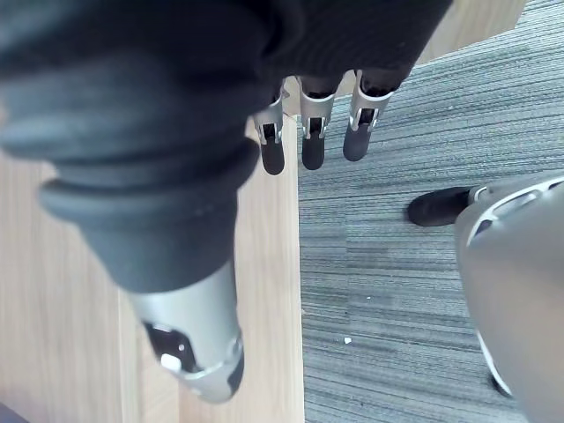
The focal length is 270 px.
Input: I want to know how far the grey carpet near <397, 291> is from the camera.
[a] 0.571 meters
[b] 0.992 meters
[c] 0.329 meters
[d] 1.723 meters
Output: a
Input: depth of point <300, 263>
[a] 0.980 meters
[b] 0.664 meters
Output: b
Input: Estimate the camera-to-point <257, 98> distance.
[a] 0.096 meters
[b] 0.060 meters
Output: b
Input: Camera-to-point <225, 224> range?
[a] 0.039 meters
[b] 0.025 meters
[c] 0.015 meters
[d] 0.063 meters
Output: d
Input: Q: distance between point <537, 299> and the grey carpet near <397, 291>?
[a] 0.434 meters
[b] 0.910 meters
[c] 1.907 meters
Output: a
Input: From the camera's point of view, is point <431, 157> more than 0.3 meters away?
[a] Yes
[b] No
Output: a
